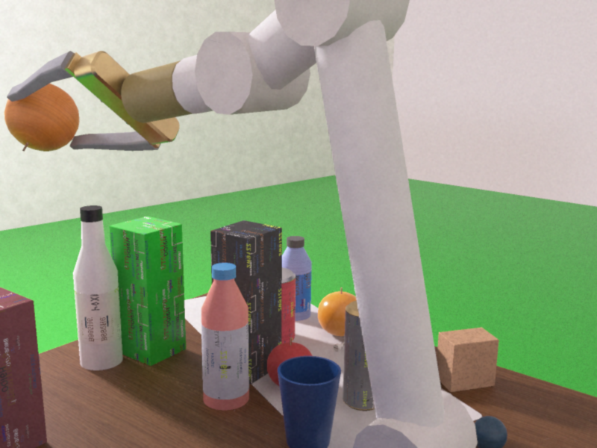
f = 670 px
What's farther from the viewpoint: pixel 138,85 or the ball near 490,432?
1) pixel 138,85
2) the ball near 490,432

2

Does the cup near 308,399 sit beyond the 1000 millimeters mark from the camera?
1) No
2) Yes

1

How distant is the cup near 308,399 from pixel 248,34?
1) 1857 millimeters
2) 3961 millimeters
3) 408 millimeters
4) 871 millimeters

3

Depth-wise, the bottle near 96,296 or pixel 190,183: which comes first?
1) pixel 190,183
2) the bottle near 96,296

2

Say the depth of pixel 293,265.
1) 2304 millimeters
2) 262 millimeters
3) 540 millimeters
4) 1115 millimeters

4

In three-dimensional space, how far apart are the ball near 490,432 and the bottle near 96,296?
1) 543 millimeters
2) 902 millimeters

1

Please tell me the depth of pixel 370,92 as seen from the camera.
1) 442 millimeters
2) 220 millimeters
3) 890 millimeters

1

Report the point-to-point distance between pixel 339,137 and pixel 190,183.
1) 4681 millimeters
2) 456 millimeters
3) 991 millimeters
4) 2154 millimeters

1

